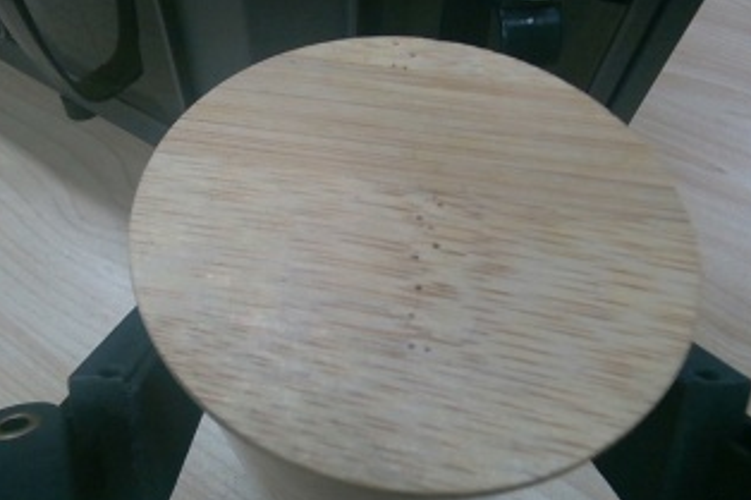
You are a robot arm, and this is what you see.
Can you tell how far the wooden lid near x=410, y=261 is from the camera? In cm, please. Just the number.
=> 6
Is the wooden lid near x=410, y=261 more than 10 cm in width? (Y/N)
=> N
